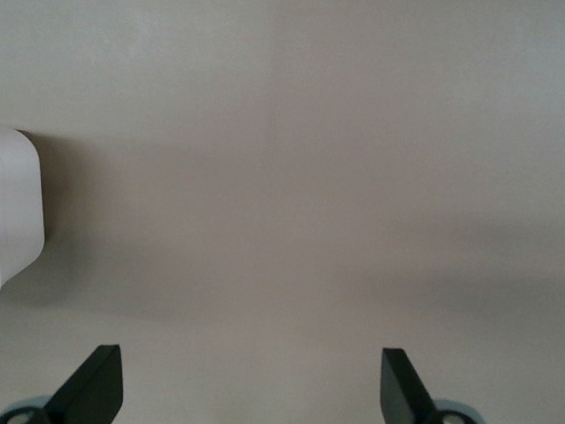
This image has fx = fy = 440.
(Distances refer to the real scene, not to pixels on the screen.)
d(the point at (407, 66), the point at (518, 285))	13.1 inches
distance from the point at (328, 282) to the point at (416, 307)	5.0 inches
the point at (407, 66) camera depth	21.2 inches
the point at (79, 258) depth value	25.1 inches
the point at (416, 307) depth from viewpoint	24.3 inches
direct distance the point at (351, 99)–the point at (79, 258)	17.4 inches
